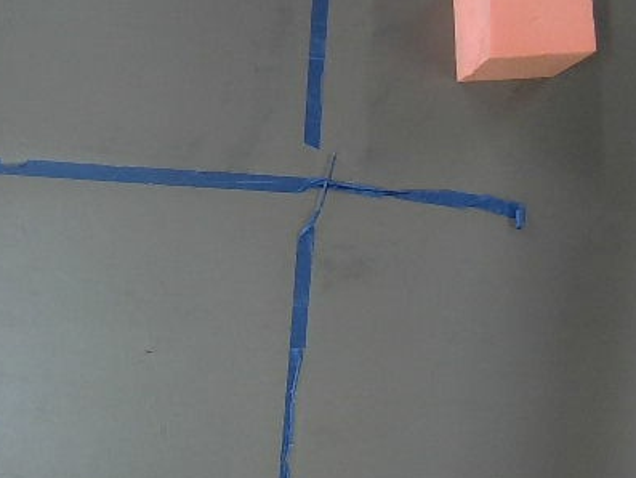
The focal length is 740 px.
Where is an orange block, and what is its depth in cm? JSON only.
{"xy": [524, 5], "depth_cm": 39.5}
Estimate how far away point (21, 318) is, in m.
0.463
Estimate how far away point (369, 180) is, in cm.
45.9
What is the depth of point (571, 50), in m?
0.397
